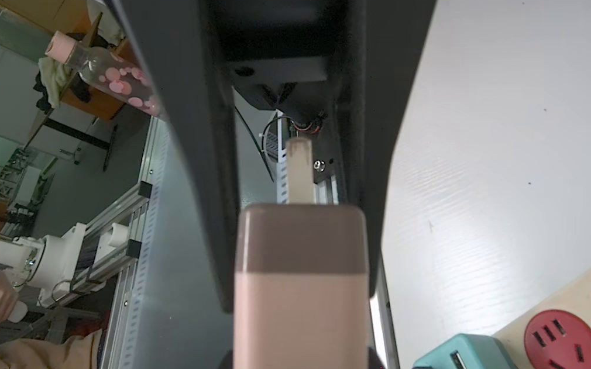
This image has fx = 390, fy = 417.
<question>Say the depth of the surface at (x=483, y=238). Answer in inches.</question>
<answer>12.1</answer>
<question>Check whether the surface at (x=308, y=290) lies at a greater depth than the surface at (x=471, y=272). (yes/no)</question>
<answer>No</answer>
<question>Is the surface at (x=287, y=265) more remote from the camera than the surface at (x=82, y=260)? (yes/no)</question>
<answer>No</answer>
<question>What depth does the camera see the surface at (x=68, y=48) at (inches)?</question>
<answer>27.1</answer>
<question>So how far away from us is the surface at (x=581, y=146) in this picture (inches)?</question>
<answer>10.8</answer>
